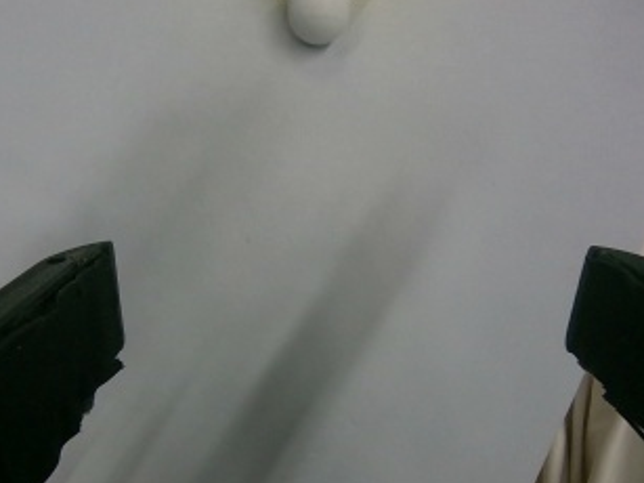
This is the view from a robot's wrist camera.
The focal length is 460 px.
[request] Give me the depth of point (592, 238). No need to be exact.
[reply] 21 centimeters.
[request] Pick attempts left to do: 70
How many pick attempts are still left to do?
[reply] There are 70 pick attempts left to do.
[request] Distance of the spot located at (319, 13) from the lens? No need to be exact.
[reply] 19 centimeters.
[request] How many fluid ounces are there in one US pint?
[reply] 16 fluid ounces
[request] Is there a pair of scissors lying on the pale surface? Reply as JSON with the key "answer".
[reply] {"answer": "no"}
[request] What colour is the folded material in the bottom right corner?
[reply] Beige
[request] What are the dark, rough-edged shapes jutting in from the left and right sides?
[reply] The gripper's fingers
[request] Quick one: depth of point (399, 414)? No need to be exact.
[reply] 18 centimeters.
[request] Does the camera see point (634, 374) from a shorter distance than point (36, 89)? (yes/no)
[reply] Yes.
